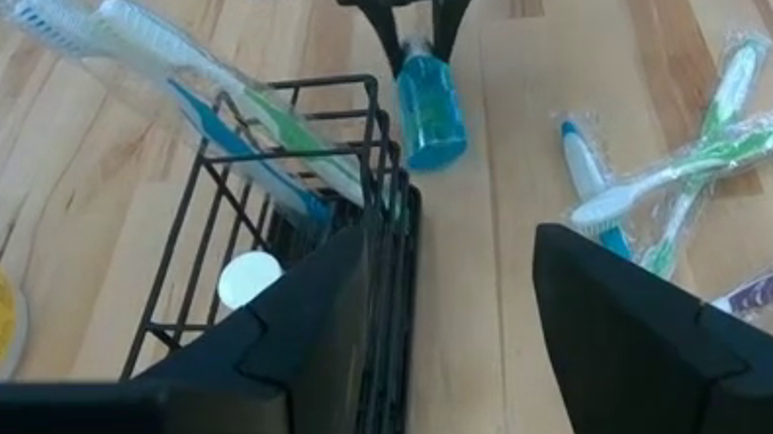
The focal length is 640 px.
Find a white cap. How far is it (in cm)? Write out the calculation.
Position in the image: (253, 270)
Endpoints: (220, 296), (271, 256)
Apparent span = sqrt((271 - 220)**2 + (296 - 256)**2) = 65 px
Physical span ~ 2.1 cm
Depth = focal length * physical span / apparent span = 640 * 2.1 / 65 = 20.7 cm
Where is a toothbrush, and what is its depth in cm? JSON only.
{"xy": [588, 173], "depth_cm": 32.3}
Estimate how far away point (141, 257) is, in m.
0.358
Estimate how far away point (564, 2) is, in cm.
41.8
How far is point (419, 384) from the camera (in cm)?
28.2
